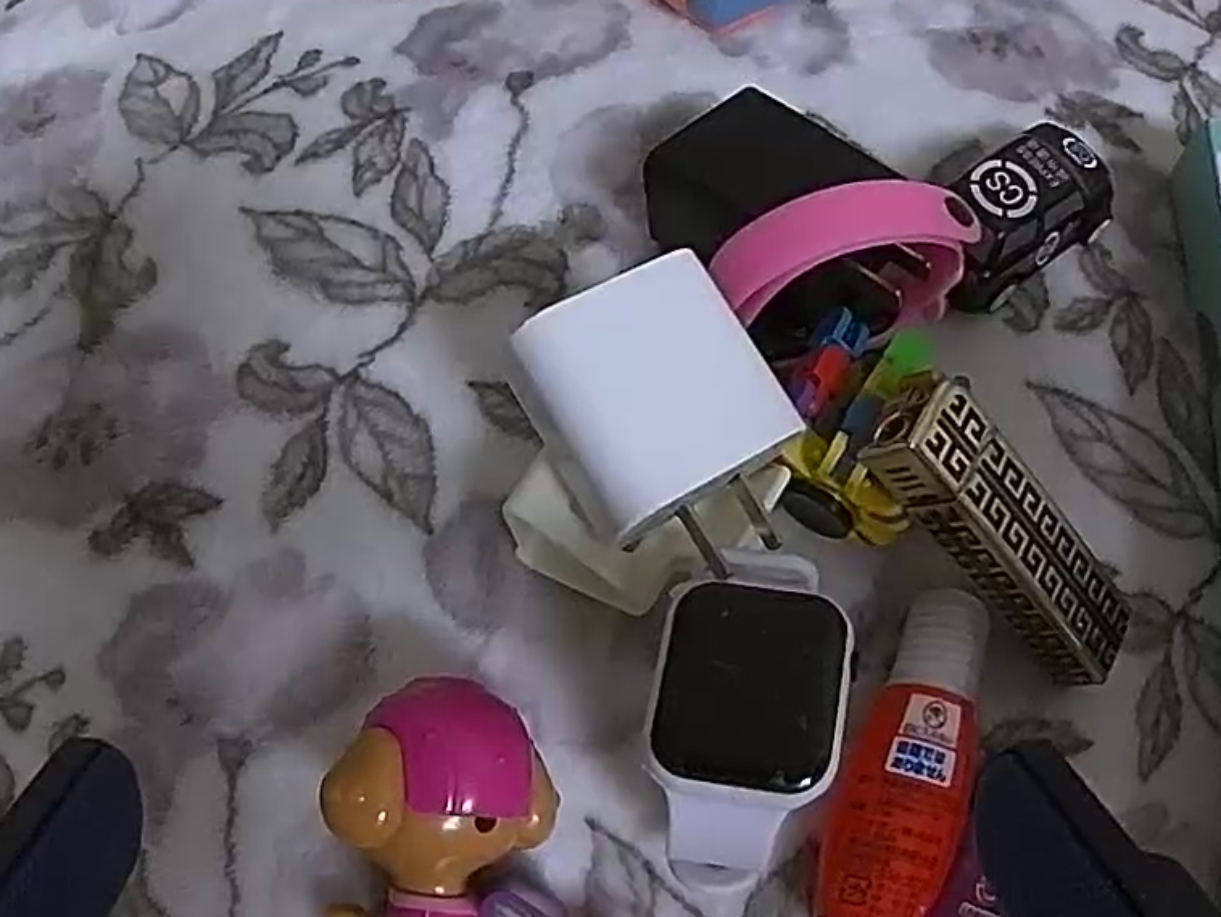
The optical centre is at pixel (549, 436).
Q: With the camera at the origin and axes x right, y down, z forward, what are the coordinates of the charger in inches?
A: (0.8, -0.5, 6.9)
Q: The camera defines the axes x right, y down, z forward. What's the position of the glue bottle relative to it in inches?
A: (2.7, 2.6, 7.0)
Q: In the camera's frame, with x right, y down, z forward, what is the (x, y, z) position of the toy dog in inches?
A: (-0.6, 3.0, 6.9)
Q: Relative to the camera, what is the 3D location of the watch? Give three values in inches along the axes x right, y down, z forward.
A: (1.3, 1.6, 6.4)
